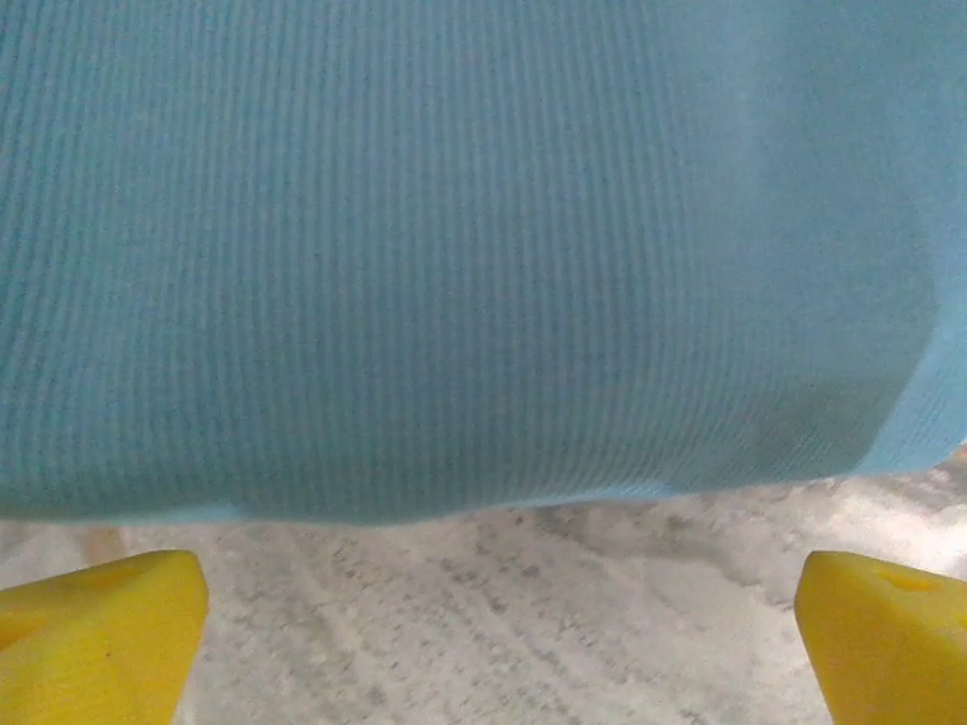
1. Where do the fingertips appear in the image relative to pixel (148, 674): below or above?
The fingertips appear above pixel (148, 674) in the image.
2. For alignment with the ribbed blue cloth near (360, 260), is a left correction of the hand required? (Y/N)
Y
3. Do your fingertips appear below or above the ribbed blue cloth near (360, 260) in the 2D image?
In the 2D image, the fingertips are below the ribbed blue cloth near (360, 260).
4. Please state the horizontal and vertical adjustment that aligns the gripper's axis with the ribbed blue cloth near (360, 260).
The gripper should go 19 millimetres left and 50 millimetres up.
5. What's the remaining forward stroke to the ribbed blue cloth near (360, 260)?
9 millimetres or so.
